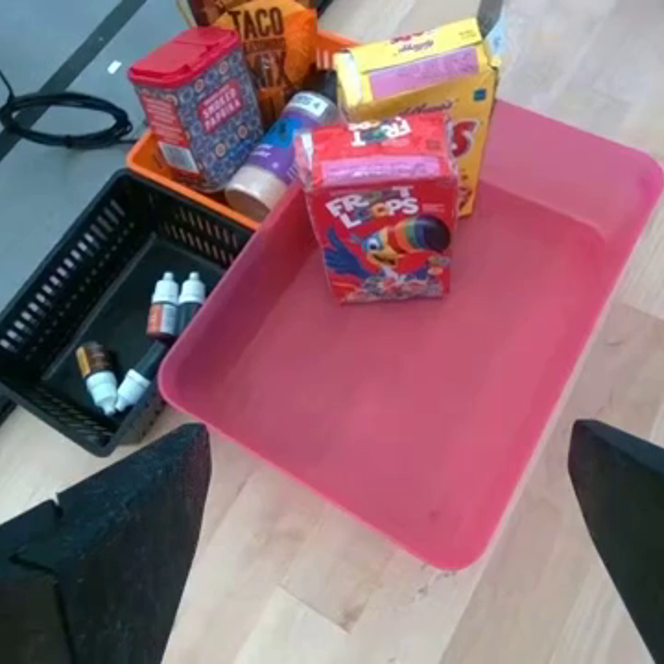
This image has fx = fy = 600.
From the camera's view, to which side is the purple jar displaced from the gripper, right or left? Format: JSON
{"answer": "left"}
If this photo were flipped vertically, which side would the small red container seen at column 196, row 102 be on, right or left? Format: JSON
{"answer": "left"}
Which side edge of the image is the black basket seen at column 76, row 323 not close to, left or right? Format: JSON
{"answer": "right"}
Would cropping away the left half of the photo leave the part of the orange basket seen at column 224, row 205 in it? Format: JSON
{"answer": "no"}
